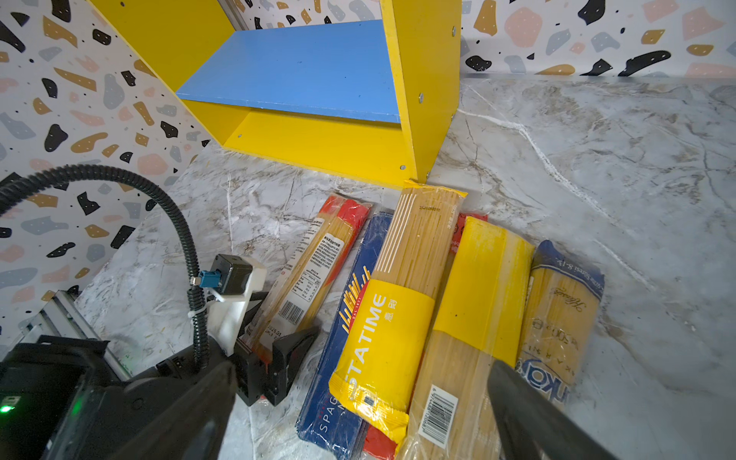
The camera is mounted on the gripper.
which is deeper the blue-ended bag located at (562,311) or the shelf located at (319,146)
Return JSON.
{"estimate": "shelf"}
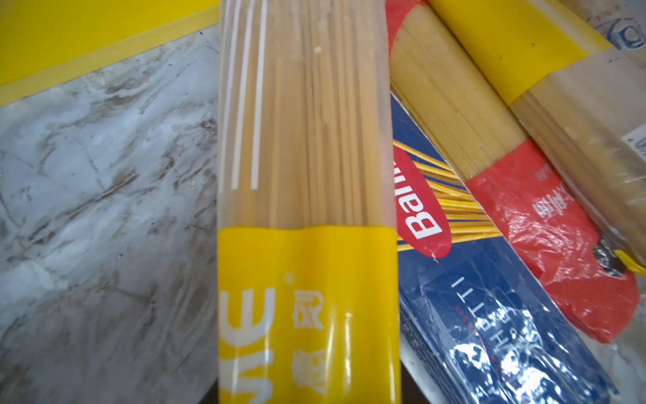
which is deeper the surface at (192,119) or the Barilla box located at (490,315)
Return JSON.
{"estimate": "surface at (192,119)"}
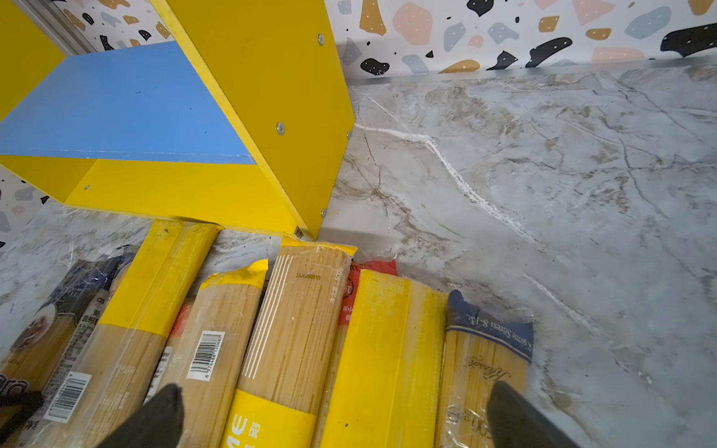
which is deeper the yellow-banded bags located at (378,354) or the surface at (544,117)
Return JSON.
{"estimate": "surface at (544,117)"}
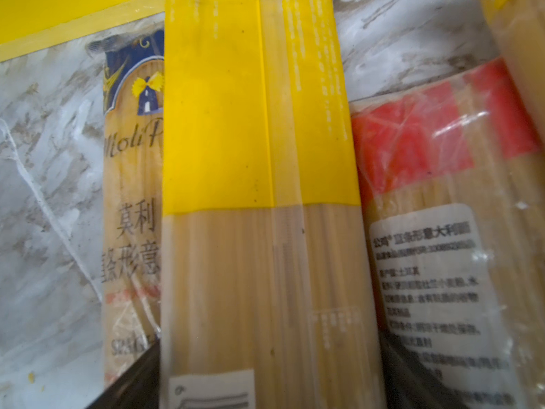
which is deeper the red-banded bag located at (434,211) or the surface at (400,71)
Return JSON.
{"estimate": "surface at (400,71)"}
